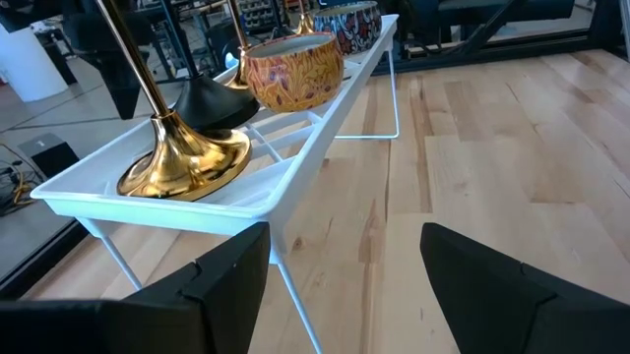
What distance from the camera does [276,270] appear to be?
0.287 meters

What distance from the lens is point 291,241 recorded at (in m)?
0.315

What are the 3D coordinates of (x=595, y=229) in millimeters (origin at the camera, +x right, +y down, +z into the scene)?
(227, 41, 258)

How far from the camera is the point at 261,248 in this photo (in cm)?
9.3

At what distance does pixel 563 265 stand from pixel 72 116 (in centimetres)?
424.1

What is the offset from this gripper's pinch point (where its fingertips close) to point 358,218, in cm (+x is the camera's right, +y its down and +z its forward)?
(3.1, 2.0, 21.4)

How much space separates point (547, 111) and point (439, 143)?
0.159m

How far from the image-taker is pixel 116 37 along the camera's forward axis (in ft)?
0.423

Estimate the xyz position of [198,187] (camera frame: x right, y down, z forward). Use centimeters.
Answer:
(-5.1, 0.3, 13.6)

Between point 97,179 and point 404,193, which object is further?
point 404,193

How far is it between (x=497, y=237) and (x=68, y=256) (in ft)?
1.476

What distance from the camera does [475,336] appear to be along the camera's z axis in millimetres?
77

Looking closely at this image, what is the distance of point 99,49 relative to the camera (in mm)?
270

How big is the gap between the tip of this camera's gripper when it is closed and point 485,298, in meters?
0.048

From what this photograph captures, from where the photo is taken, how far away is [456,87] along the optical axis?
1.790 feet

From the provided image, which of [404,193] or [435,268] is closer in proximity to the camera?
[435,268]

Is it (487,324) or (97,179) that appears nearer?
(487,324)

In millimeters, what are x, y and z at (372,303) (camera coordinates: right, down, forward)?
(42, 94, 242)

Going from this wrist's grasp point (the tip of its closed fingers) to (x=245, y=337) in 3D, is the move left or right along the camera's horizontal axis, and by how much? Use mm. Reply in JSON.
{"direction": "left", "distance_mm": 29}

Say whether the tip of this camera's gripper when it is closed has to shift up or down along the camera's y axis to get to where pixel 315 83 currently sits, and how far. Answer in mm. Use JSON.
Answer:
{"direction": "up", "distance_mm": 74}

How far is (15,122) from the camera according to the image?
3399mm

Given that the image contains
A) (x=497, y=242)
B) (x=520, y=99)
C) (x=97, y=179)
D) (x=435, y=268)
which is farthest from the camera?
(x=520, y=99)

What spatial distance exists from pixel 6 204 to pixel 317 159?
2.936 metres

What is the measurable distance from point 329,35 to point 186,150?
0.374 ft

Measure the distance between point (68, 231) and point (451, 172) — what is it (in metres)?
0.451

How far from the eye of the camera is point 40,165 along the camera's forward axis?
2.318 metres

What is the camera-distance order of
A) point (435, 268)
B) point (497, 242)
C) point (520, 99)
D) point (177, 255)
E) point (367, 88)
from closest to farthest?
point (435, 268), point (497, 242), point (177, 255), point (520, 99), point (367, 88)
